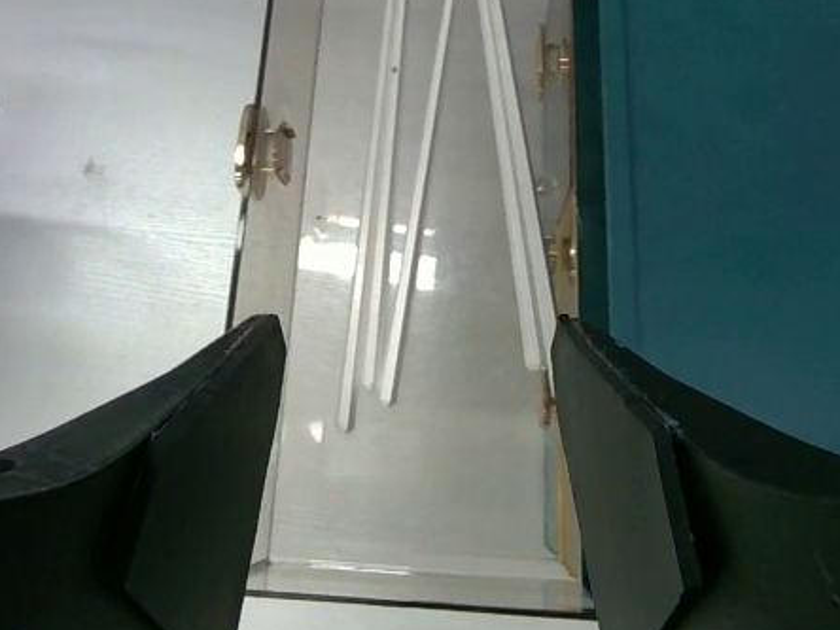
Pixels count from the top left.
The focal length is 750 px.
Could you tell me how far to the left or right the stick at [388, 392] is from the fingers? (in m) Return JSON. Count right as positive. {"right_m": -0.016}
what's the forward distance to the stick at [388, 392] from the fingertips along the gripper's axis
(in m) Return JSON. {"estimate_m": 0.144}
